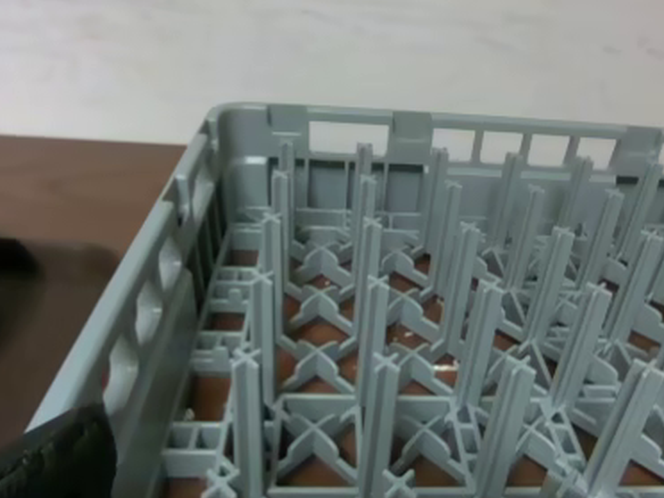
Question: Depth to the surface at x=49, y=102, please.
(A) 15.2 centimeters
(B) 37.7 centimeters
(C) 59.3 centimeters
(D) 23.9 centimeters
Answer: C

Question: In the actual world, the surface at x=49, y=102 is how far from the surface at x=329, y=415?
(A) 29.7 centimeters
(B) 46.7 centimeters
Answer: B

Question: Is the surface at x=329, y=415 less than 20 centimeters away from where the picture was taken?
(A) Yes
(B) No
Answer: B

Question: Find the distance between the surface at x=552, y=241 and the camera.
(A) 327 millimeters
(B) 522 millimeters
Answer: A

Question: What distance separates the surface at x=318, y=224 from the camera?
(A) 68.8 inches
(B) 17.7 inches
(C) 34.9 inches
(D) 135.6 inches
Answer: B

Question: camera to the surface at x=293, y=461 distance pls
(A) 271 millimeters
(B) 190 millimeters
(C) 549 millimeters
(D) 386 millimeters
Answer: A

